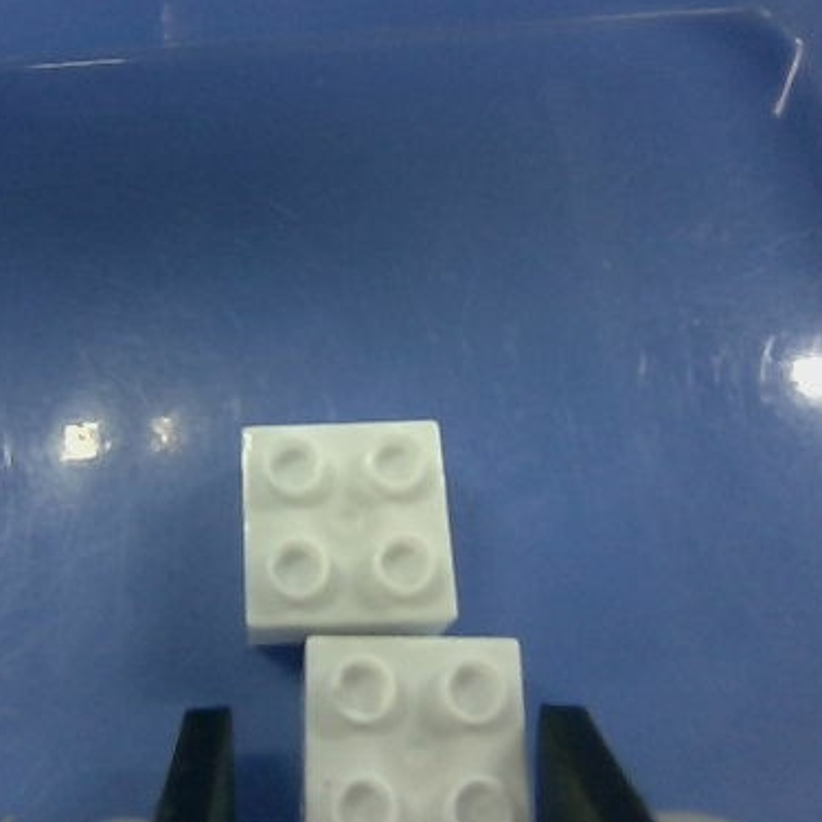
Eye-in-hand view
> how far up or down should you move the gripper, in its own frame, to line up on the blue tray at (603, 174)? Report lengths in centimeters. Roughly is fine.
The gripper should go 10 cm up.
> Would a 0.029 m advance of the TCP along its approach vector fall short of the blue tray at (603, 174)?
Yes.
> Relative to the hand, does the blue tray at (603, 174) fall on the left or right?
Should be right.
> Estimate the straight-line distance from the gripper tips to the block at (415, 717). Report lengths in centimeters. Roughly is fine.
2 cm away.
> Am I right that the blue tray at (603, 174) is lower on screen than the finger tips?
No.
